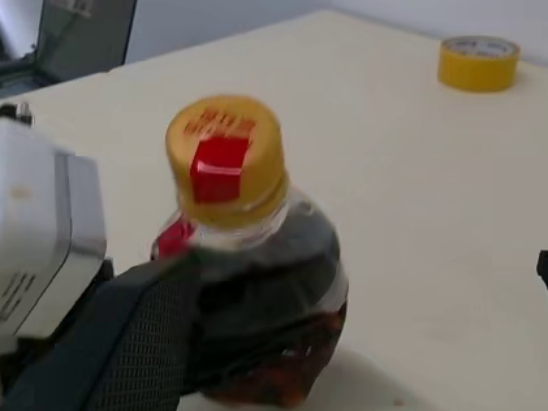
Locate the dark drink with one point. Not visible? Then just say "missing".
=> (288, 260)
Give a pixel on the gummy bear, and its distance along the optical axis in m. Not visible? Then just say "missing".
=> missing
